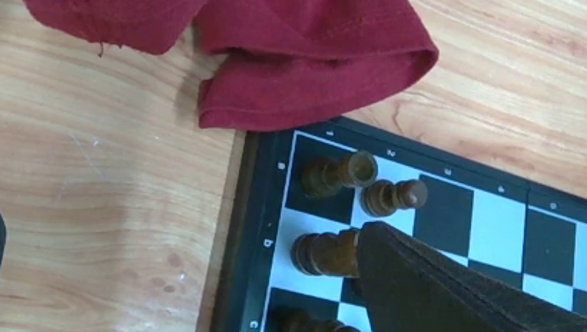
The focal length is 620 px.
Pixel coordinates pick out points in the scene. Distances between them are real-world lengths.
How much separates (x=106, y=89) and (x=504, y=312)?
183 mm

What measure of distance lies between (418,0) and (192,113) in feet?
0.456

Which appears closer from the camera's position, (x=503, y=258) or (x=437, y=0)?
(x=503, y=258)

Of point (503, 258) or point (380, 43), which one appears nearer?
point (380, 43)

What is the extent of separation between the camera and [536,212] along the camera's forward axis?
319 millimetres

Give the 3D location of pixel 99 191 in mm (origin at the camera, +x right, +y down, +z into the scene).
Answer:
(-75, 10, 231)

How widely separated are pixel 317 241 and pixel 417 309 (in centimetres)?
12.4

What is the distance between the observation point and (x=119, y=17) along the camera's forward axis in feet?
0.410

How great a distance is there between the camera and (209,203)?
0.830ft

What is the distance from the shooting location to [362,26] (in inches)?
9.82

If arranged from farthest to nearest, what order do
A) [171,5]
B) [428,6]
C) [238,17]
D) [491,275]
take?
1. [428,6]
2. [491,275]
3. [238,17]
4. [171,5]

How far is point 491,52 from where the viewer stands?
344 mm

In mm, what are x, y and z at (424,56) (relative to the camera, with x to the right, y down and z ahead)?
(51, -44, 261)

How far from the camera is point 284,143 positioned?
255 mm

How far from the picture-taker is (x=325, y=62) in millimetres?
240

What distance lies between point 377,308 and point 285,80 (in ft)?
0.389

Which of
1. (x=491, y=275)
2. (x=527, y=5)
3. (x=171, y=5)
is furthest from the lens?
(x=527, y=5)

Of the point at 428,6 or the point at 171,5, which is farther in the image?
the point at 428,6

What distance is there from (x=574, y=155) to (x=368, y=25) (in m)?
0.173

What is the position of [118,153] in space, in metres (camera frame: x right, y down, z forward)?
(-0.069, -0.005, 0.236)

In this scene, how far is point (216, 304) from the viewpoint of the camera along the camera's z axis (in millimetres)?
247

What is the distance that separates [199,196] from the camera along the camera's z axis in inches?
9.89

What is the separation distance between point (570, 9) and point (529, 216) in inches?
5.38
